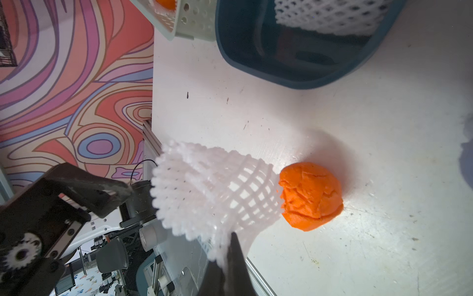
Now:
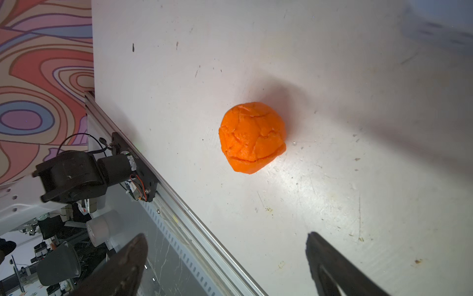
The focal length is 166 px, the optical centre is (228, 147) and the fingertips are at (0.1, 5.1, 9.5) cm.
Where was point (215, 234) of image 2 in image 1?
[258, 268]
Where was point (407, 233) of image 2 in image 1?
out of view
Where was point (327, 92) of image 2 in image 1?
[379, 169]
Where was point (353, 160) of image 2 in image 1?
[411, 239]
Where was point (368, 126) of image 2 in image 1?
[427, 211]
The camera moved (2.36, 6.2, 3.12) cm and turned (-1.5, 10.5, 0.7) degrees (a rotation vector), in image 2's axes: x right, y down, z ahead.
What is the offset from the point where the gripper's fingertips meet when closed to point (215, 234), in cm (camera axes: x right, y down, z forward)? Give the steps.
Same point in image 1: (258, 268)
Lens distortion: small, but non-square pixels can throw off triangulation
Estimated depth ≈ 28.7 cm
Right of the camera ≈ -2.2 cm
Down from the camera ≈ 14.0 cm
Offset = (right, down, depth) - fingertips = (-2.2, 14.0, 28.7) - (0.1, 5.1, 9.5) = (-2.3, 8.9, 19.2) cm
Is that point where the fingertips would close? no
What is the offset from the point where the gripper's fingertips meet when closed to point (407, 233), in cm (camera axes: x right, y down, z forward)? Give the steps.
Same point in image 1: out of view, so can't triangulate
Estimated depth ≈ 14.0 cm
Right of the camera ≈ 15.2 cm
Down from the camera ≈ 6.8 cm
Offset = (right, down, depth) - fingertips = (15.2, 6.8, 14.0) - (0.1, 5.1, 9.5) = (15.1, 1.7, 4.5) cm
Is that point where the fingertips would close? no
